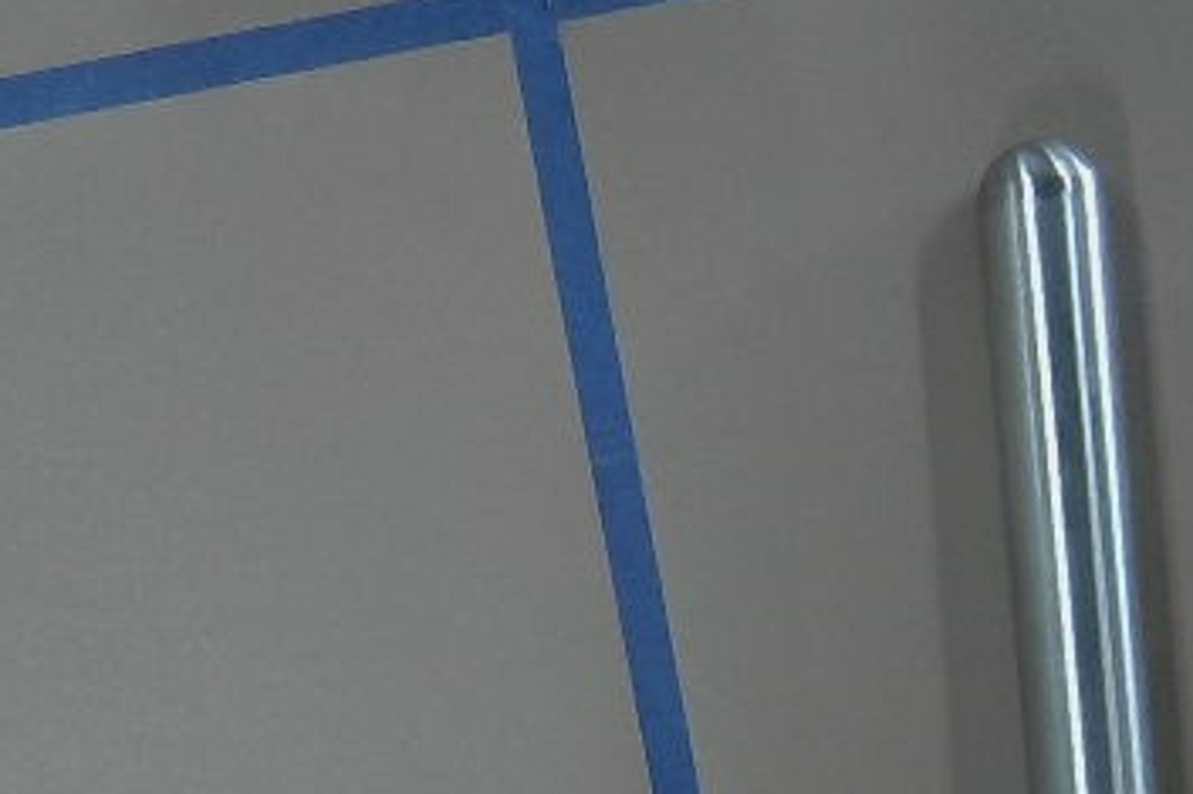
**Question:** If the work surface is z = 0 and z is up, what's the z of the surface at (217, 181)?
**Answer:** It's 0.0 inches up.

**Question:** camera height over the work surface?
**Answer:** The camera is at 12.8 inches.

